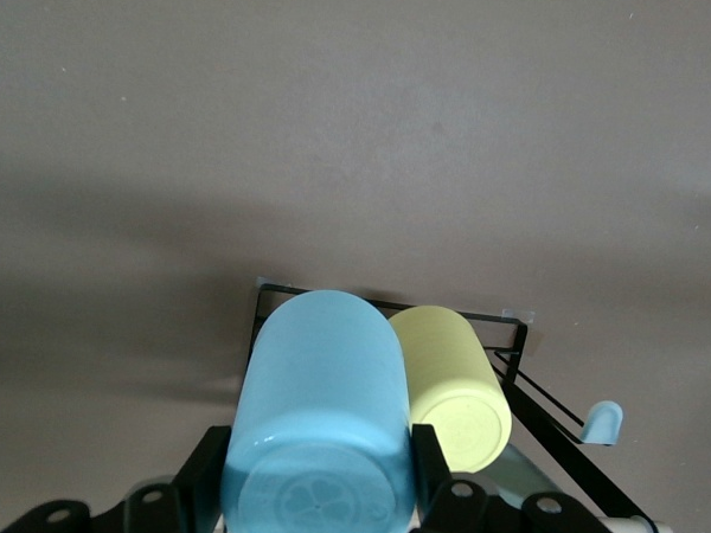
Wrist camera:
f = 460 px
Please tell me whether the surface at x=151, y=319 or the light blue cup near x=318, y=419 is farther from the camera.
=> The surface at x=151, y=319 lies farther out.
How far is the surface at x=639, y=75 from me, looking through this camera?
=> The surface at x=639, y=75 sits about 37.9 centimetres away.
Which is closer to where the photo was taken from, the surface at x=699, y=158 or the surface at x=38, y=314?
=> The surface at x=38, y=314, it seems.
